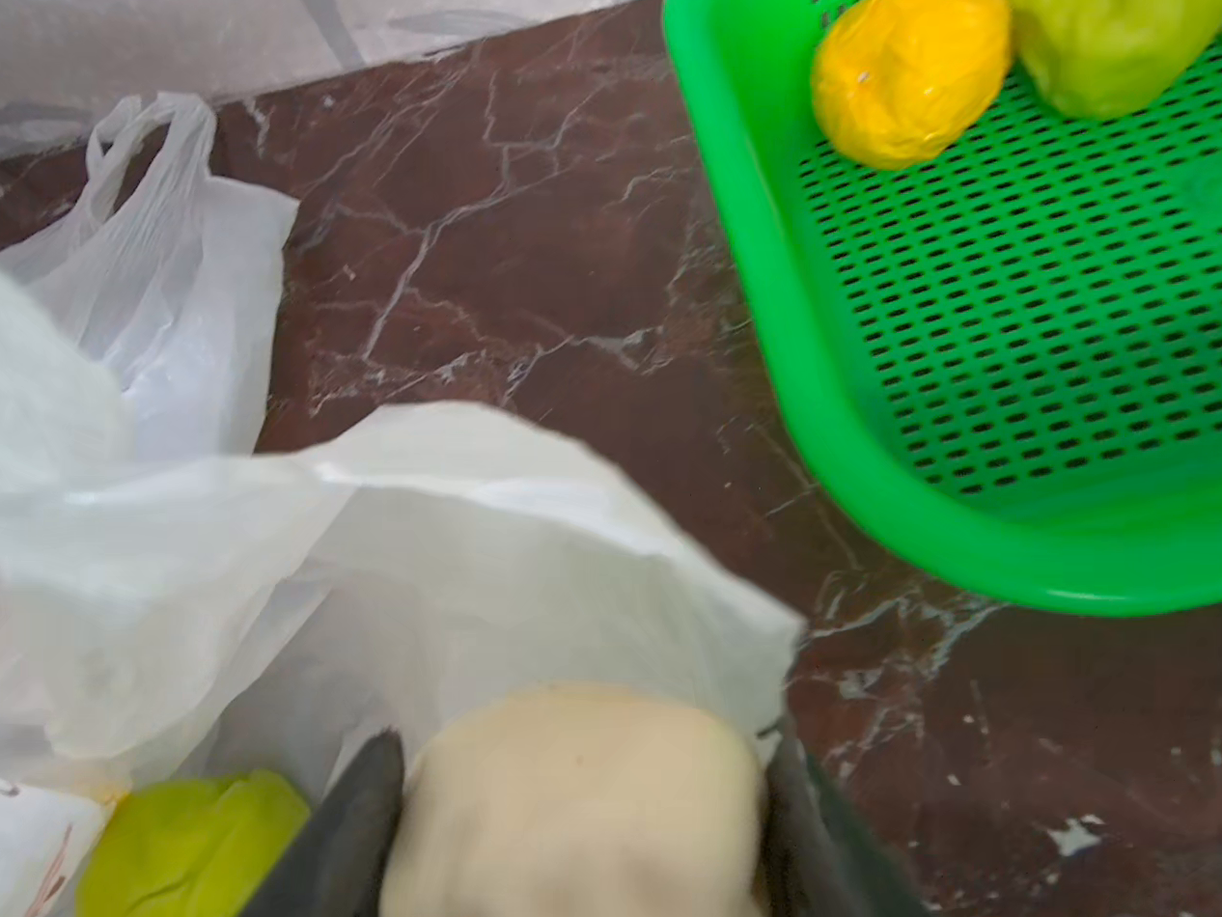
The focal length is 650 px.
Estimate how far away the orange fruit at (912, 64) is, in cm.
24.7
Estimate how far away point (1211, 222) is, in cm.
24.8
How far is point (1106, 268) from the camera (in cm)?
25.3
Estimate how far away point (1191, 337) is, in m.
0.235
